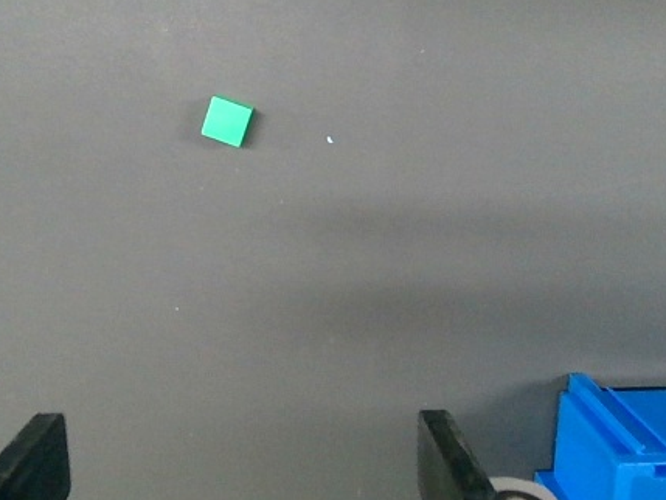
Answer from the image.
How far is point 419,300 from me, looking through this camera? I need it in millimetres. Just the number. 613
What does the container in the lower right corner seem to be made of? Hard, smooth plastic
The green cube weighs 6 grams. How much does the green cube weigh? The green cube weighs 6 grams.
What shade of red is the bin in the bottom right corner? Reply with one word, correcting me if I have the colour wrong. Blue
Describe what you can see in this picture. A small green cube sits on a plain grey surface, with a few tiny pale specks scattered around. Two dark gripper fingers poke in at the bottom edge. Part of a blue plastic container is visible in the bottom right corner, next to a pale rounded object that is mostly cut off.
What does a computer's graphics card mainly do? Renders images for display
